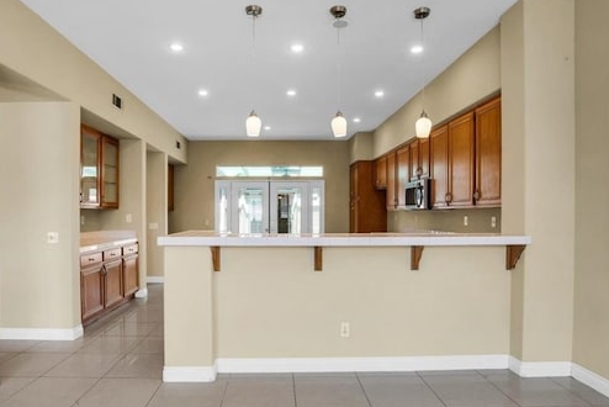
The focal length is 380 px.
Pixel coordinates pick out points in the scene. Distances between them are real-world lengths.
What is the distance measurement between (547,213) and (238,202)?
6.23 meters

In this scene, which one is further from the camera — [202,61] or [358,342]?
[202,61]

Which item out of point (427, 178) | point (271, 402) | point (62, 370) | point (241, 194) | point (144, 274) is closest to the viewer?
point (271, 402)

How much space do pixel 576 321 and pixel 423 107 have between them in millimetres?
3000

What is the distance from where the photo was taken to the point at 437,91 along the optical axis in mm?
4665

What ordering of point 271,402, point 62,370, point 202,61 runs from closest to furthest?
point 271,402 < point 62,370 < point 202,61

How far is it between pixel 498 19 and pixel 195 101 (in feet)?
12.7

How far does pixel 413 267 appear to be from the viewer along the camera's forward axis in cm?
311

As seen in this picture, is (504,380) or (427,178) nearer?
(504,380)

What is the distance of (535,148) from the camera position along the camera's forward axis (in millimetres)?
3048

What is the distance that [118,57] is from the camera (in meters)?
3.99

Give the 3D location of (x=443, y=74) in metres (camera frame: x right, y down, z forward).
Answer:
(1.57, -1.46, 4.50)

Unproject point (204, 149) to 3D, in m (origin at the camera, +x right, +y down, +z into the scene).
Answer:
(-2.19, -1.16, 8.25)

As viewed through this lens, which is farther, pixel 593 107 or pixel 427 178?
pixel 427 178

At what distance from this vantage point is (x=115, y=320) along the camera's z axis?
4503mm

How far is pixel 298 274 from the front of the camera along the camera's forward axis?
10.1 feet

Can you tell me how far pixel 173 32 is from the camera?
348 cm

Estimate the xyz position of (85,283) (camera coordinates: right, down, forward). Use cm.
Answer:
(-243, 88, 409)

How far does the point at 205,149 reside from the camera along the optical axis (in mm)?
8262

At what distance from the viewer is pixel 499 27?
11.4ft

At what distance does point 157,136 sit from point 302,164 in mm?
3210

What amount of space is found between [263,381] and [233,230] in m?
5.84

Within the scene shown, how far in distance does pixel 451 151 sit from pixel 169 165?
5813 millimetres
